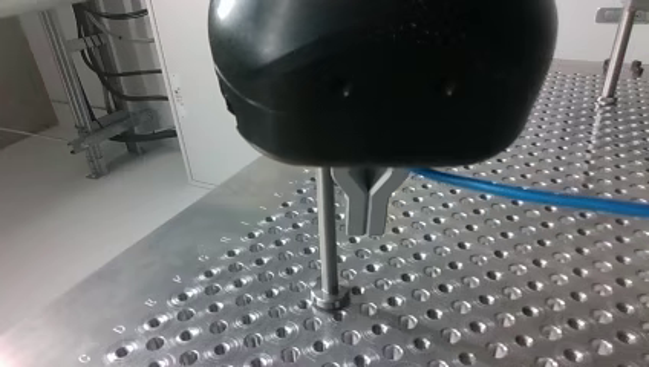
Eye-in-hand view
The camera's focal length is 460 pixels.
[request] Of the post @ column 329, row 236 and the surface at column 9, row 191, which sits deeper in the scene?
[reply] the surface at column 9, row 191
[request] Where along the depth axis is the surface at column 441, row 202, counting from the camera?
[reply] 31.1 cm
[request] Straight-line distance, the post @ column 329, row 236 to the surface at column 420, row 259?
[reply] 7.6 cm
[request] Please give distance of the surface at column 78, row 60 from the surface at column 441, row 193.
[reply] 192.0 cm
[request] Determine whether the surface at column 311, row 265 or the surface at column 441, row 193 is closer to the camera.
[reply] the surface at column 311, row 265
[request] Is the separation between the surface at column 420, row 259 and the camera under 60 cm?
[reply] yes
